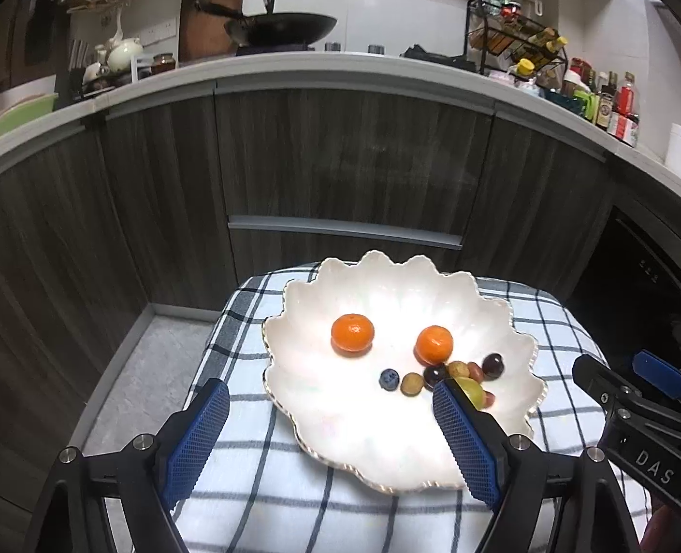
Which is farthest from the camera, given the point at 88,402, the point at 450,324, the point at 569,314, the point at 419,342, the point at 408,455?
the point at 88,402

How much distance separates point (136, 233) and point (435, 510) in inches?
37.09

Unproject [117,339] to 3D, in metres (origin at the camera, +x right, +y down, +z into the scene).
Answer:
(-0.707, 0.184, 0.733)

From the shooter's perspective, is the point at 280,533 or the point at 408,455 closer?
the point at 280,533

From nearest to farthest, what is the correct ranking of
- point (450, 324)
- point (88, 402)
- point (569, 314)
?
point (450, 324), point (569, 314), point (88, 402)

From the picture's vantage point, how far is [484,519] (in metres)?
0.175

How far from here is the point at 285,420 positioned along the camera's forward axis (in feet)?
0.836

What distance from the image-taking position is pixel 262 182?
0.636 meters

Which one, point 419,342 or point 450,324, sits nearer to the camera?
point 419,342

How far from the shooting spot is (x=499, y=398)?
0.263 metres

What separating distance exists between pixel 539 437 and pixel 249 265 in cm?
74.6

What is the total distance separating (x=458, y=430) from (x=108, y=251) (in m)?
0.933

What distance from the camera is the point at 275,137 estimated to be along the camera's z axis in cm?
57.3

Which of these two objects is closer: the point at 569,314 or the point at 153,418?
the point at 569,314

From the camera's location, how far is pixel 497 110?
485mm

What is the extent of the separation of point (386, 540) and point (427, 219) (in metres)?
0.626

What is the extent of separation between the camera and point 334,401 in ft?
0.888

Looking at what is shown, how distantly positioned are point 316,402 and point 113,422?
805 millimetres

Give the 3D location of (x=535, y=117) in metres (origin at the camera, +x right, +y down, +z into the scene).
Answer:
(0.419, -0.355, 0.472)

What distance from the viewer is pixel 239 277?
0.810 m

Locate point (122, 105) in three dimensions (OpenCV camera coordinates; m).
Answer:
(-0.530, -0.444, 0.497)

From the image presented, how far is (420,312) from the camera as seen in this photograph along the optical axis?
1.207ft

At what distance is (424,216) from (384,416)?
507 millimetres
